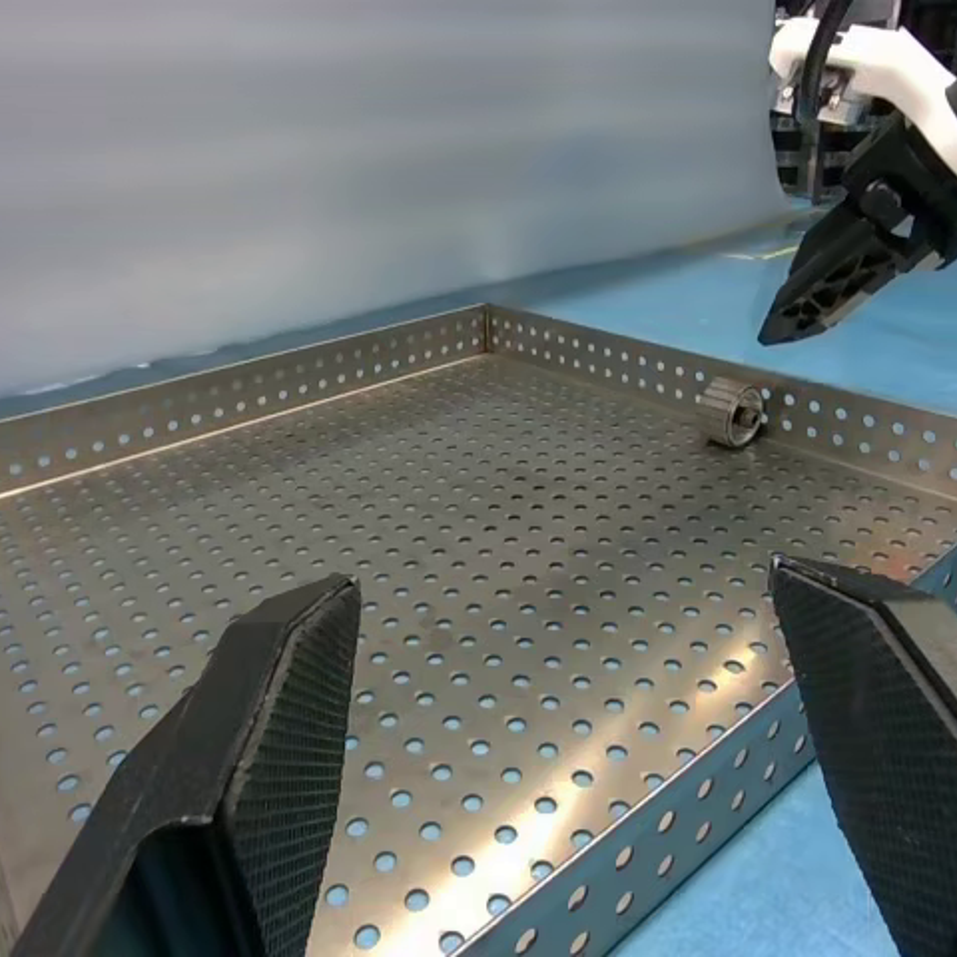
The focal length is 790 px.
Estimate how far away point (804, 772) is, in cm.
22.4
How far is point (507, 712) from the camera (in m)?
0.247
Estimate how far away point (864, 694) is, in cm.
8.0
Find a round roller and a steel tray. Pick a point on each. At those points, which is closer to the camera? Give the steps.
Round roller: at (730, 407), depth ≈ 40.0 cm
Steel tray: at (575, 716), depth ≈ 24.4 cm
Comparison: 24.4 < 40.0
Closer to the camera: steel tray
